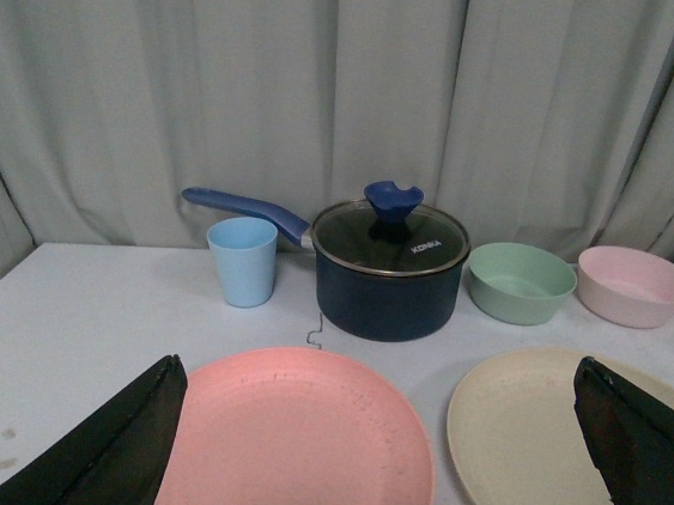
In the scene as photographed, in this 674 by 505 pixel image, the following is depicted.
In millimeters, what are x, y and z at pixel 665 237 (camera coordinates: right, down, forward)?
(423, -19, 620)

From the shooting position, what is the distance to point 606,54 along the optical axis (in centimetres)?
50.3

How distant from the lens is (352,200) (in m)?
0.576

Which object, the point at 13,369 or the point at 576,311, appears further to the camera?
the point at 576,311

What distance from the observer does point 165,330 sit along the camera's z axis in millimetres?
513

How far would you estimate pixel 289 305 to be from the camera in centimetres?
55.7

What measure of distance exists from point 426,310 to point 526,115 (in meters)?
0.239

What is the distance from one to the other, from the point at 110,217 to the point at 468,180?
46.5 centimetres

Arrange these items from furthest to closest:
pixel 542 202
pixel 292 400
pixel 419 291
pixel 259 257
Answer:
pixel 542 202 > pixel 259 257 > pixel 419 291 > pixel 292 400

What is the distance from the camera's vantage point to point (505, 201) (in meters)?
0.588

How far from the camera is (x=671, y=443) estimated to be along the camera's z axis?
75 millimetres

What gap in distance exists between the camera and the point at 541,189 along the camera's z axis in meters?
0.589

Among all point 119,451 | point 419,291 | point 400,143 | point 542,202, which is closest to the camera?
point 119,451

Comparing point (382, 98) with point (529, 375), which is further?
point (382, 98)

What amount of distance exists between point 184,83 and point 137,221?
20.3 centimetres

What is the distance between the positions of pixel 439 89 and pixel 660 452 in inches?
18.87

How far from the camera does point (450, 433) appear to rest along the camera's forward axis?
0.377 meters

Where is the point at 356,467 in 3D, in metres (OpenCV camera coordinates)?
(0.015, 0.166, 0.366)

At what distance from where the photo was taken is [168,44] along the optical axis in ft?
1.645

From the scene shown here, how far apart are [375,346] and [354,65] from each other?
0.959 ft

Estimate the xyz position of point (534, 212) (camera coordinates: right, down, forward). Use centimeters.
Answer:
(25.0, -5.1, 60.9)

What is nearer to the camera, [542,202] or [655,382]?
[655,382]

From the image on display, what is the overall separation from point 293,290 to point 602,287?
1.162 ft
